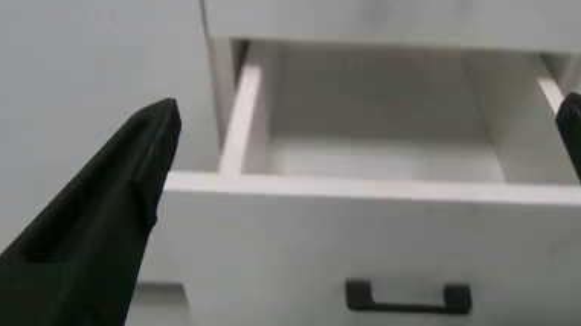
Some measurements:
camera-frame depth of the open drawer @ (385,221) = 32.5 centimetres
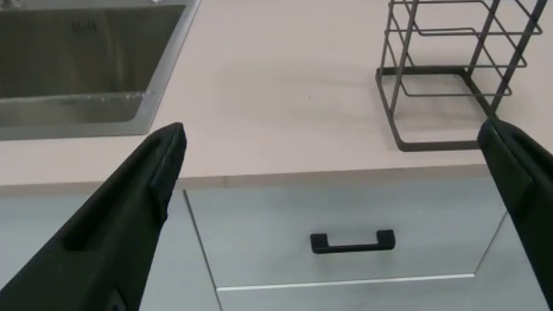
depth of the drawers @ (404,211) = 41.8 centimetres
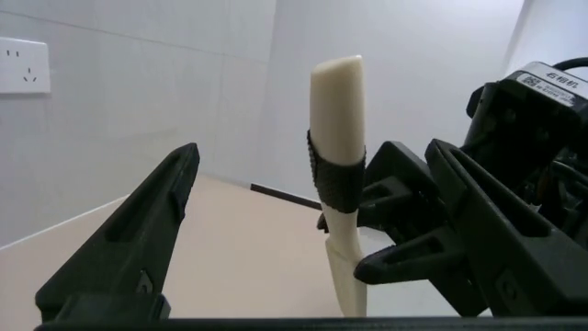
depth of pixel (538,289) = 6.9 centimetres
